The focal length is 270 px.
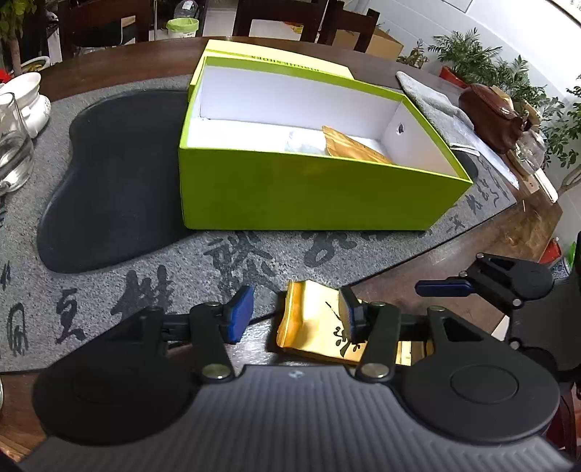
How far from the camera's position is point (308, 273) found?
0.785 ft

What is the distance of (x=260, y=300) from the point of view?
0.213 metres

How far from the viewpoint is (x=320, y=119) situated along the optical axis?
1.165 ft

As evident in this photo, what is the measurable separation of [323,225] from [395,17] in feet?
11.282

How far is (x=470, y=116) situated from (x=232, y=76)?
648mm

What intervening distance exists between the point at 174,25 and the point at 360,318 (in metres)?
2.317

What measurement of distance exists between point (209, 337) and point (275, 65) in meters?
0.302

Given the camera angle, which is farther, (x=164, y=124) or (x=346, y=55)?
(x=346, y=55)

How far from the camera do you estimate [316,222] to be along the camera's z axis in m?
0.252

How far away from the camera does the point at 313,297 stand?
20.0 centimetres

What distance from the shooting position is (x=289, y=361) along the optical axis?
19.2cm

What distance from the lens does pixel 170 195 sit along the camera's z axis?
0.242m

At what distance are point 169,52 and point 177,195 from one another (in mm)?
368

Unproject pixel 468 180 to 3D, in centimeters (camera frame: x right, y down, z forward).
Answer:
(18.4, -4.9, 24.2)

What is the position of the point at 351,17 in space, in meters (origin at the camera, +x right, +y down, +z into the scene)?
(0.278, -1.039, 1.020)

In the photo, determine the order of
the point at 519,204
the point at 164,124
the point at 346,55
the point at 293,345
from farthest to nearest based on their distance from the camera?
1. the point at 346,55
2. the point at 519,204
3. the point at 164,124
4. the point at 293,345

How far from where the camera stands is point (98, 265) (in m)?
0.183

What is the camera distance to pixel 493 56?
155.9 centimetres

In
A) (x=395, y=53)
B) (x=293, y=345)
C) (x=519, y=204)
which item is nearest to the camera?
(x=293, y=345)

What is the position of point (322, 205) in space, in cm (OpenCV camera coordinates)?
(2.4, -1.9, 23.2)

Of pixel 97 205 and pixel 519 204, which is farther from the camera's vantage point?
pixel 519 204

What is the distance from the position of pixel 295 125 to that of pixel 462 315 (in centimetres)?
33.0
